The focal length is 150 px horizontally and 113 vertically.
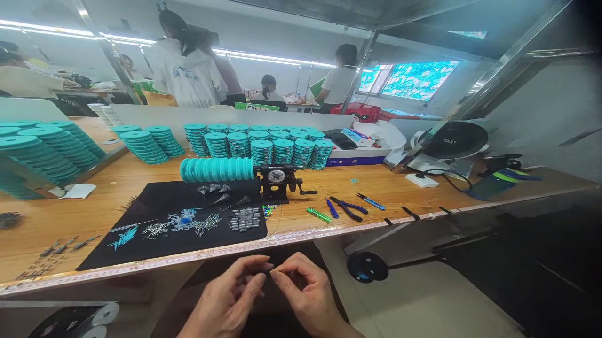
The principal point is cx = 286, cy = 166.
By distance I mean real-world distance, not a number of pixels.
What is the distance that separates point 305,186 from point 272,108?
0.942m

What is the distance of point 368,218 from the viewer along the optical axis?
45.5cm

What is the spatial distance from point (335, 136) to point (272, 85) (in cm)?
122.4

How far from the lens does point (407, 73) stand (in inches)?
85.40

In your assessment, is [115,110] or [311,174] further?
[115,110]

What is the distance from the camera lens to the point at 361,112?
1141mm

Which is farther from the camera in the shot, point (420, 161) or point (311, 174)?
point (420, 161)

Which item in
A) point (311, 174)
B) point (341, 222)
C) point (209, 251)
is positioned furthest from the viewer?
point (311, 174)

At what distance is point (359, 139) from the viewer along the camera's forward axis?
26.43 inches

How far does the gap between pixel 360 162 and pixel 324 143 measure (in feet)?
0.889

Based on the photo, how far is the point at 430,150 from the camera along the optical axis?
0.690 meters

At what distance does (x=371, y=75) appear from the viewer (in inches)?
108.37

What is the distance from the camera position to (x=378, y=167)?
2.532 feet

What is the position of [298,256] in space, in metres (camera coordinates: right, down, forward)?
(0.021, 0.213, 0.264)

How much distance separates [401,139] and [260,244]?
0.958m

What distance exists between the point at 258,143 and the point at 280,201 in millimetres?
287

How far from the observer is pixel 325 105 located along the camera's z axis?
6.413 ft

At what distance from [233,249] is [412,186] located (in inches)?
29.83

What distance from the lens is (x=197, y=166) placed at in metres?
0.340

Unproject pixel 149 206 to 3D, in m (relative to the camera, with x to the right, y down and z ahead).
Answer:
(-0.389, 0.151, 0.418)

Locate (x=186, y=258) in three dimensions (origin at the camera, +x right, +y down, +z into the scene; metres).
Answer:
(-0.214, 0.260, 0.313)

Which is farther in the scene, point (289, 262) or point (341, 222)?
point (341, 222)

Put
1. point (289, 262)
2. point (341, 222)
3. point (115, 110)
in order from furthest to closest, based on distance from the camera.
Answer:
point (115, 110)
point (341, 222)
point (289, 262)
